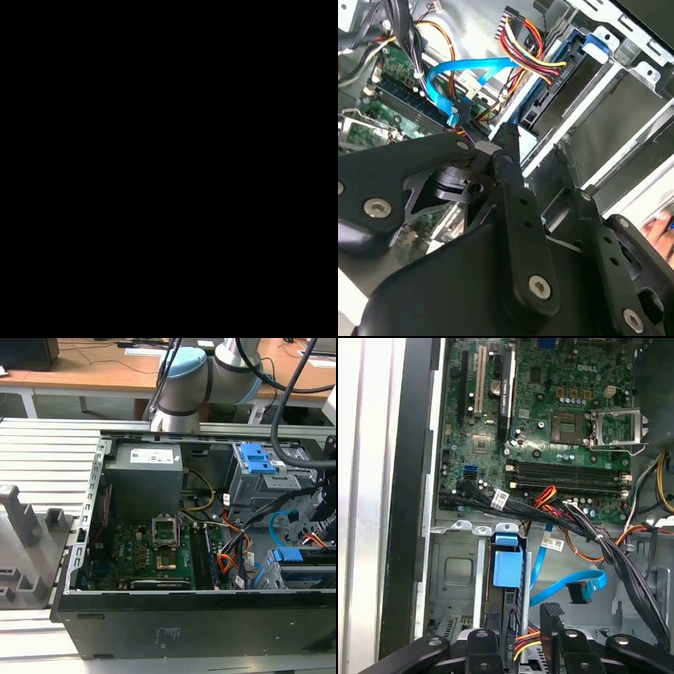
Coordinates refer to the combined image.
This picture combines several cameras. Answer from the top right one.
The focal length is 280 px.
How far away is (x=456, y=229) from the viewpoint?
1.420 feet

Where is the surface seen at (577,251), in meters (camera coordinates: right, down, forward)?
(0.023, 0.027, 0.090)

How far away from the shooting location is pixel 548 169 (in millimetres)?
144

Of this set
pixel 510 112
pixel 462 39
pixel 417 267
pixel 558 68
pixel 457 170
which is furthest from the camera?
pixel 462 39

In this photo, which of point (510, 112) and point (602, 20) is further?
point (510, 112)

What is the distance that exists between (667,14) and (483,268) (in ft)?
0.514

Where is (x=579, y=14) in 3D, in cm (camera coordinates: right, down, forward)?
(4.7, -9.8, 17.5)

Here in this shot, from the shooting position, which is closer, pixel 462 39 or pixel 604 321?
pixel 604 321

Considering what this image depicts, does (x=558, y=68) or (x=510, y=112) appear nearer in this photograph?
(x=558, y=68)

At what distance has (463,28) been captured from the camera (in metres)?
0.314

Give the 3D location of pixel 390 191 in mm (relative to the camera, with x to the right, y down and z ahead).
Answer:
(-30, 6, 73)

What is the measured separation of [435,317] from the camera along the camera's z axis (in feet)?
0.178

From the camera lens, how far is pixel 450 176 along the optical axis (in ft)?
0.335

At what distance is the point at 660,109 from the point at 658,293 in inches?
4.92

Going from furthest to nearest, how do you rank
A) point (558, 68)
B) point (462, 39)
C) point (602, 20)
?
point (462, 39), point (558, 68), point (602, 20)

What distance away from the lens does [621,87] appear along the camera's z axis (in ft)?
0.971

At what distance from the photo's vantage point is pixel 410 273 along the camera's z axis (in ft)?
0.197

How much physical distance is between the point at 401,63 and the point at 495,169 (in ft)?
0.905

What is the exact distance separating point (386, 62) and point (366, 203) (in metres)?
0.311

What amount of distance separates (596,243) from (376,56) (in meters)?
0.334

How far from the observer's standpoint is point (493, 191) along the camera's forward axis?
0.100 m

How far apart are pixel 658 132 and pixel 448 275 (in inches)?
6.55

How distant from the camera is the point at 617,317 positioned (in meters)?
0.063
